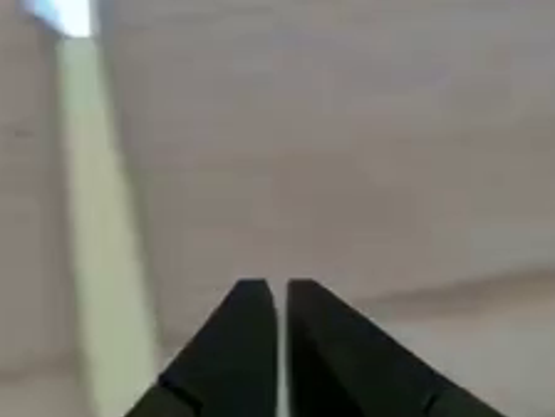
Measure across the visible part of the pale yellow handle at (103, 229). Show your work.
Real span: about 1.9 cm
Opposite edges: (69, 234), (138, 225)
Span in pixels = sqrt((138 - 69)^2 + (234 - 225)^2) = 70 px
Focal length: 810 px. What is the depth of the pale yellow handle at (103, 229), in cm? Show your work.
Distance = focal length * real span / span in pixels = 810 * 1.9 / 70 = 22.0 cm
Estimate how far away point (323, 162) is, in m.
0.23
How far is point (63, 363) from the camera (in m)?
0.22
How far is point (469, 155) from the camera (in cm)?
24.2
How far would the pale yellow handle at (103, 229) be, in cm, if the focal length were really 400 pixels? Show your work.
Distance = focal length * real span / span in pixels = 400 * 1.9 / 70 = 10.9 cm
